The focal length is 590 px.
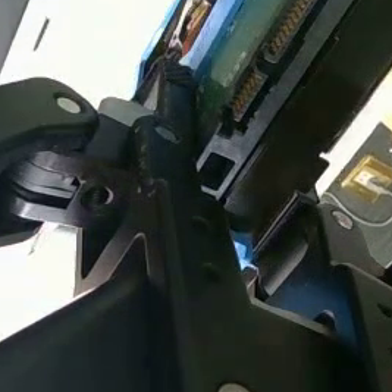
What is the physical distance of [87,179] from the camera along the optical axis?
0.11m

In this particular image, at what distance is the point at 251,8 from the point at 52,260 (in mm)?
504

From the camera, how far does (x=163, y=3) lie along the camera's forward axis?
0.45 meters

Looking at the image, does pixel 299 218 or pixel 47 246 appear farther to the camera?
pixel 47 246

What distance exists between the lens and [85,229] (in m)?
0.11

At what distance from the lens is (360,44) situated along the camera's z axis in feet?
0.37

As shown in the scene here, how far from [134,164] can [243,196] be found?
3.2cm

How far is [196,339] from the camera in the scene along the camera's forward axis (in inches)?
2.79

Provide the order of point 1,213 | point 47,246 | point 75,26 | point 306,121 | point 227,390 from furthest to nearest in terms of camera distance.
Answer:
point 47,246 → point 75,26 → point 306,121 → point 1,213 → point 227,390

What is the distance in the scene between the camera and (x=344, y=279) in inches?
4.05

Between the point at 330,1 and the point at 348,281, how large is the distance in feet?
0.17

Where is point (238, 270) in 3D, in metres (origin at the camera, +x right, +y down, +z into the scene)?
(0.006, 0.011, 0.086)

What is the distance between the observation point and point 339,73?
4.63 inches

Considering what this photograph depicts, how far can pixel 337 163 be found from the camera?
0.54 metres

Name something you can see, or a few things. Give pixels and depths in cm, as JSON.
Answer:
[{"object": "disk", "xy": [306, 25], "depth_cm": 11.4}]

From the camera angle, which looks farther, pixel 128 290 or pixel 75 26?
pixel 75 26

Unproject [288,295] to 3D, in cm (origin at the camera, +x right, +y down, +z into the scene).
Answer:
(1.9, 2.0, 12.0)

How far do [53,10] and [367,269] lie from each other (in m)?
0.40
